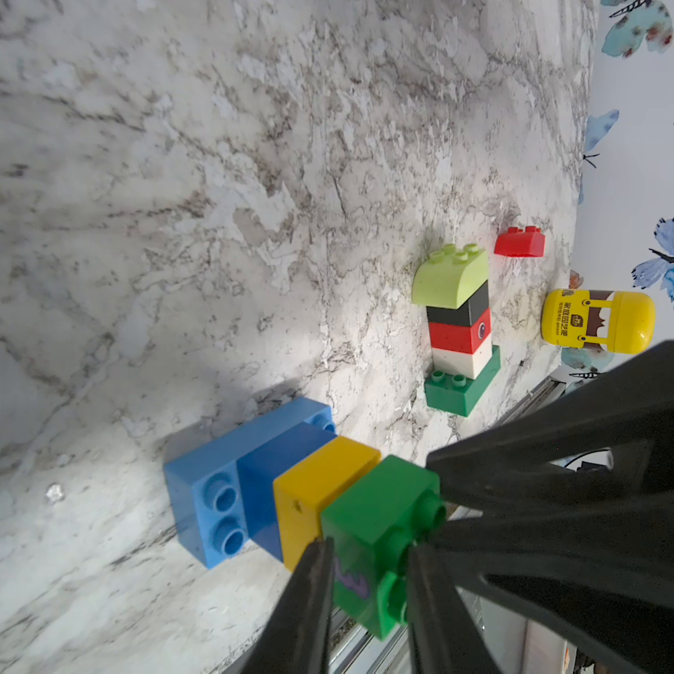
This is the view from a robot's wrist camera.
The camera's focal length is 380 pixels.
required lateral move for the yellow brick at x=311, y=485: left
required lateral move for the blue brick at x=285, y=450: left
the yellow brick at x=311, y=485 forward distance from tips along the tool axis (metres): 0.018
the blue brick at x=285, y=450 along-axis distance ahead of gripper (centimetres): 3.9
